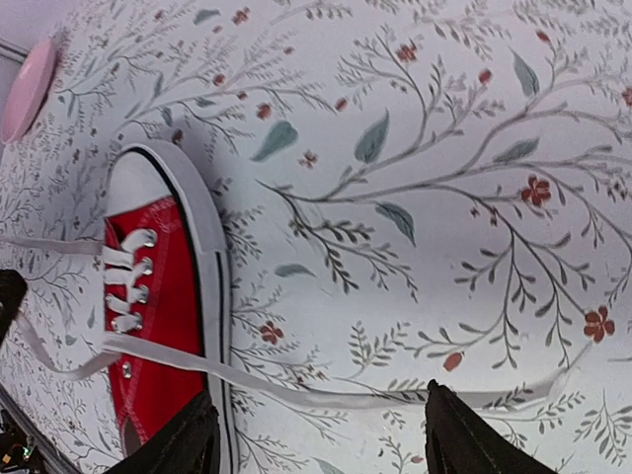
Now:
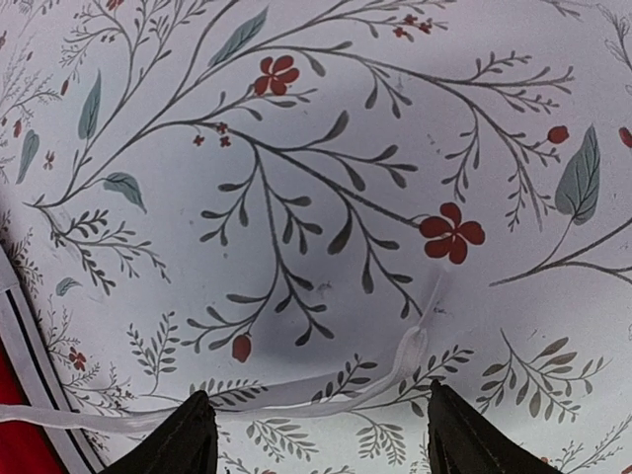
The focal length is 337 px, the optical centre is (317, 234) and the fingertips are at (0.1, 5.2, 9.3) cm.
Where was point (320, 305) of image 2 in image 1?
[517, 346]
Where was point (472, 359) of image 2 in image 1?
[583, 403]
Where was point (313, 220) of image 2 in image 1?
[533, 293]
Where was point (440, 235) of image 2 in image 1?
[594, 323]
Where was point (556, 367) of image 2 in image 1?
[623, 423]
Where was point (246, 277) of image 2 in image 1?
[478, 316]
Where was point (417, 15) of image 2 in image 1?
[621, 183]
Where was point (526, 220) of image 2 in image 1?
out of view
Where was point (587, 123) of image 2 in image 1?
out of view
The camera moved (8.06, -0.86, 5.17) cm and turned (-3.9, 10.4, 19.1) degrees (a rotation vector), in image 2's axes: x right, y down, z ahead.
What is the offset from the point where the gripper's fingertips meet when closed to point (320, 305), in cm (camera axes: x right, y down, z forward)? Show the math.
Match in image 1: (517, 346)
Lens distortion: too large to triangulate
Depth ~ 10.5 cm
Right of the camera = (x - centre x) * depth / focal length = (320 - 317) * 10.5 / 337 = 0.1 cm
Down from the camera = (y - centre y) * depth / focal length = (305 - 234) * 10.5 / 337 = 2.2 cm
Offset = (right, down, depth) - fingertips = (0.1, 2.2, 10.5) - (0.1, 5.2, 9.3) = (0.0, -3.0, 1.2) cm
Between the fingers? no
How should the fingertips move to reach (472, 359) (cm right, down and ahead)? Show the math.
Match in image 1: (583, 403)
Lens distortion: too large to triangulate
Depth ~ 9.6 cm
Right of the camera ~ 5.0 cm
Down from the camera ~ 4.0 cm
Offset = (right, down, depth) - fingertips = (5.0, 4.0, 9.6) - (0.1, 5.2, 9.3) = (4.9, -1.2, 0.3) cm
Between the fingers? maybe
